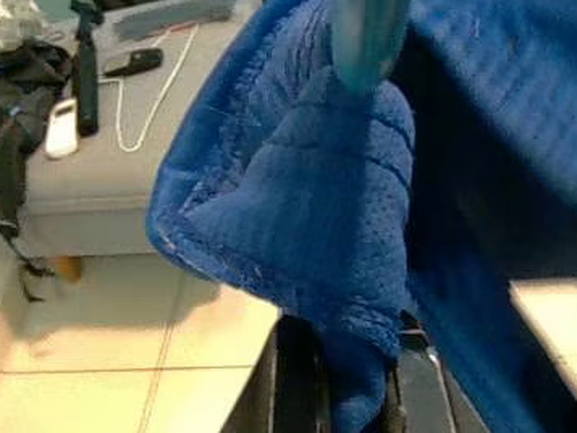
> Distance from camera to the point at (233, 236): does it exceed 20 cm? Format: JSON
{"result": false}
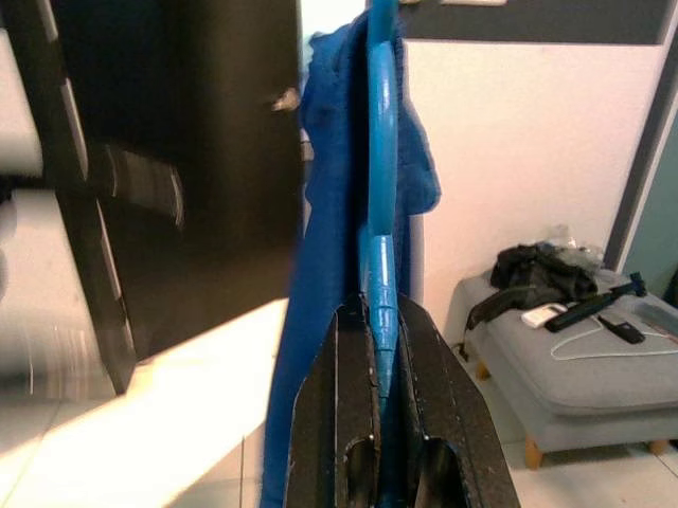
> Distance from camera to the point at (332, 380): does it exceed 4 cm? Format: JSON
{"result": true}
